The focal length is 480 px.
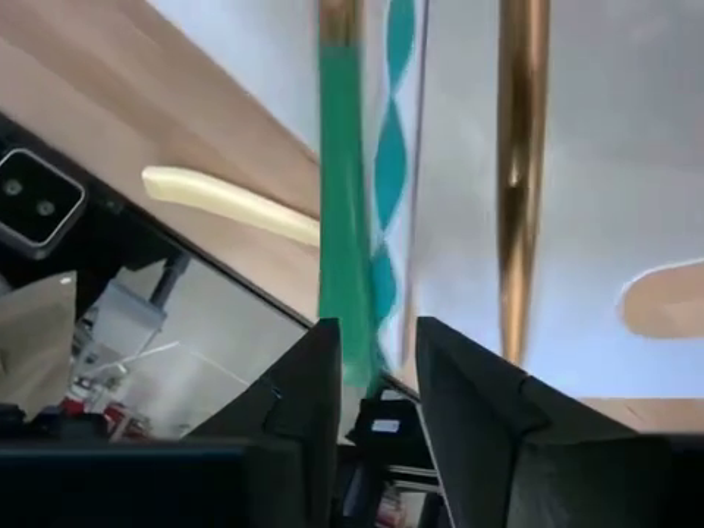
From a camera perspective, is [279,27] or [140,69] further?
[140,69]

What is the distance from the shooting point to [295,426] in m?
0.061

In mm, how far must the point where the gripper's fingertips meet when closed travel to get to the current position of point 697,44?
102

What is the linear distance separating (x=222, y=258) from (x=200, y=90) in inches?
5.28

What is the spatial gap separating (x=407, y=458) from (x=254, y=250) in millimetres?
362

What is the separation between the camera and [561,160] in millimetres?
153

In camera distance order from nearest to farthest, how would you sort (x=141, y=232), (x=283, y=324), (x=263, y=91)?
1. (x=263, y=91)
2. (x=141, y=232)
3. (x=283, y=324)

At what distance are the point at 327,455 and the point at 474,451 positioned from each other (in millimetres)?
23

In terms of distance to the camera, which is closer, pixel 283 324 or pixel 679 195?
pixel 679 195

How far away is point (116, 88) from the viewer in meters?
0.205

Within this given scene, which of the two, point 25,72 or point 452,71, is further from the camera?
point 25,72

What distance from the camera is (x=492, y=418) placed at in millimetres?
69

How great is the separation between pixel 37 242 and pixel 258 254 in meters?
0.118

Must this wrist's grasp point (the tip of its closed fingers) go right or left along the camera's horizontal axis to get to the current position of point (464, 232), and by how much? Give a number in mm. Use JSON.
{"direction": "right", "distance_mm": 38}

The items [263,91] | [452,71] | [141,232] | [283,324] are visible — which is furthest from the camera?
[283,324]

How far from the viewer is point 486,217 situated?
18.6 centimetres

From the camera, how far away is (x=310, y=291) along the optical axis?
0.299m

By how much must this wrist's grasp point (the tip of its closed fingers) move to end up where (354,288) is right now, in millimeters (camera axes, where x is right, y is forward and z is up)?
(-8, 17, 11)

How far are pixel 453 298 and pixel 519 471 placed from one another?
182mm

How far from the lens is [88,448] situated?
3.5 centimetres

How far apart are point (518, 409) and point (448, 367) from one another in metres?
0.020

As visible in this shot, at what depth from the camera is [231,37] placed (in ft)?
0.535

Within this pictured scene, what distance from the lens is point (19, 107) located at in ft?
0.797

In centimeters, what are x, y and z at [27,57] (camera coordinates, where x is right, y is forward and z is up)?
(-14.5, 20.8, 9.2)

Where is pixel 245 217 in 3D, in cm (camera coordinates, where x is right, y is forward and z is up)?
(-5.3, 23.6, 2.3)

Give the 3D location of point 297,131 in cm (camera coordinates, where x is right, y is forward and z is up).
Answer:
(-2.2, 18.9, 5.3)

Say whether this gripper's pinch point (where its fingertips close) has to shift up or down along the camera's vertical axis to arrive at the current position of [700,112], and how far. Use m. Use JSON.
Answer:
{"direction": "up", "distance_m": 0.057}
